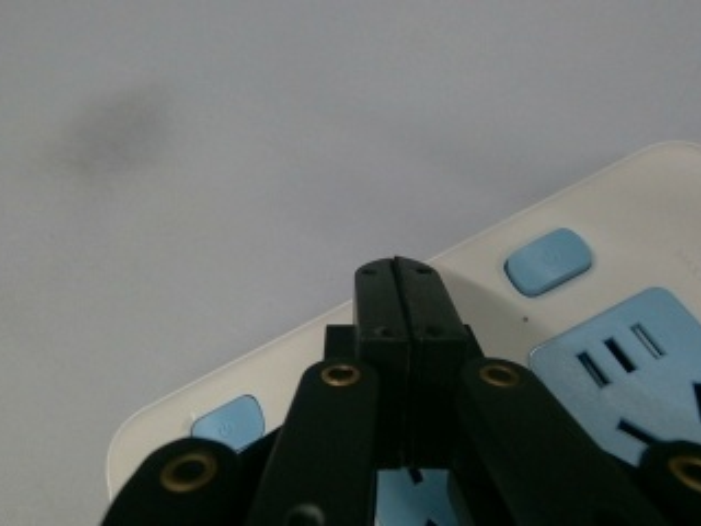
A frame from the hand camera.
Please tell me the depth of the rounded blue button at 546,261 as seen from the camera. 11.0 centimetres.
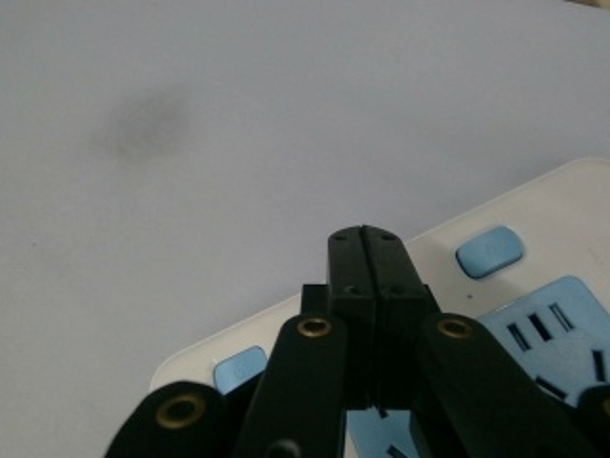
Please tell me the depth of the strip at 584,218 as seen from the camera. 11.9 centimetres.
